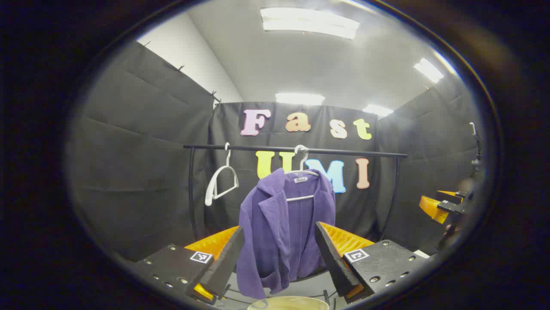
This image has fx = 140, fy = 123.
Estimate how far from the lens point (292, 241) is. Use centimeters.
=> 43.0 centimeters
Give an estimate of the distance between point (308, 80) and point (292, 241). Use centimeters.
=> 279.1 centimeters
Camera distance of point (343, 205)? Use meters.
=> 1.045 meters
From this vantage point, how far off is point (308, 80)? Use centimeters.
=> 222.2 centimeters
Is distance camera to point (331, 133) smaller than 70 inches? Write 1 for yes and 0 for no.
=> 1
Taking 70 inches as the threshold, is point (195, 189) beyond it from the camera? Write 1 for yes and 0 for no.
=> 0
